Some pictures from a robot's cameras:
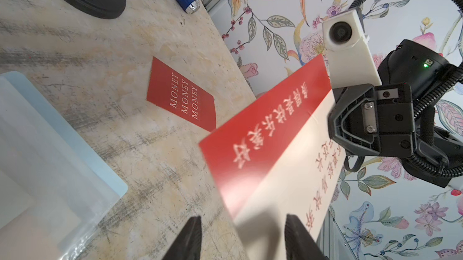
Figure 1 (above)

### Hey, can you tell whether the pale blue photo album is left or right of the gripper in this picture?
left

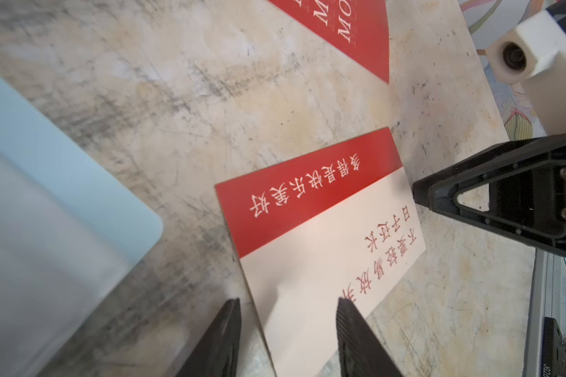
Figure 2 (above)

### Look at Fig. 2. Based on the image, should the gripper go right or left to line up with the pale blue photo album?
left

